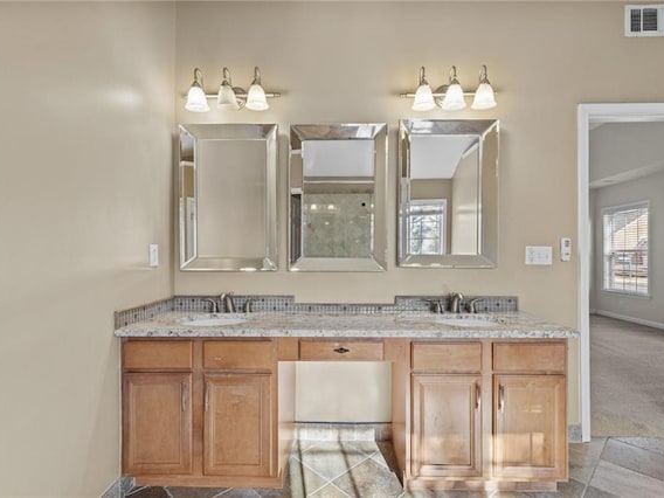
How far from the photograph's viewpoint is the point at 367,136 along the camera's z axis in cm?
244

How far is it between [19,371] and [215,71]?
200 cm

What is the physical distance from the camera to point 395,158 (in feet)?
8.14

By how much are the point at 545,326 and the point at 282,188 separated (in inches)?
67.4

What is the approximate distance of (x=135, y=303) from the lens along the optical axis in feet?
6.79

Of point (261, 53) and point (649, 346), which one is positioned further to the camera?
point (649, 346)

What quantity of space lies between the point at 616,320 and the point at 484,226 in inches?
239

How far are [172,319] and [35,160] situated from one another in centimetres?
106

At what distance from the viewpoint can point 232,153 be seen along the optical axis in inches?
98.4

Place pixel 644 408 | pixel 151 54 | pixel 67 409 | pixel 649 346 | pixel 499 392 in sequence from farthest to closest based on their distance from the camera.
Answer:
pixel 649 346 > pixel 644 408 > pixel 151 54 > pixel 499 392 > pixel 67 409

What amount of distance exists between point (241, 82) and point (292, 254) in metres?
1.18

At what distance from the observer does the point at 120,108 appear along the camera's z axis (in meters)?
1.92

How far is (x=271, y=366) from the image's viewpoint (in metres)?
1.91

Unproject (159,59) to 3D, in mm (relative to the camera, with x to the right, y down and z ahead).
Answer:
(-1036, -1142, 2328)

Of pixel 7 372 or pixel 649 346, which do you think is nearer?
pixel 7 372

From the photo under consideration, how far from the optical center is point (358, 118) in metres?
2.48

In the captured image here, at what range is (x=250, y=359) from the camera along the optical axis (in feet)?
6.26

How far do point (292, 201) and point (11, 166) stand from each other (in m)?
1.44

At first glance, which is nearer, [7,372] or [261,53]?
[7,372]

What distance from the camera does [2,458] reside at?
128 centimetres

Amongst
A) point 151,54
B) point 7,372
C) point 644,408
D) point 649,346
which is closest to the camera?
point 7,372

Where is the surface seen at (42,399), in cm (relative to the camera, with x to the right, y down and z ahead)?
(-107, 55, 144)

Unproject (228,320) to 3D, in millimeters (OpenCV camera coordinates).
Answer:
(-613, 427, 2289)
